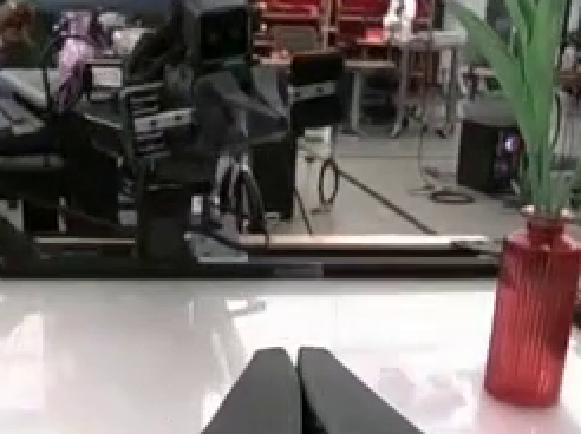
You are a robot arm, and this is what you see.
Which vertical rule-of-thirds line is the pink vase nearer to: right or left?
right

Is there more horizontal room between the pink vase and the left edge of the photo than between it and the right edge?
yes

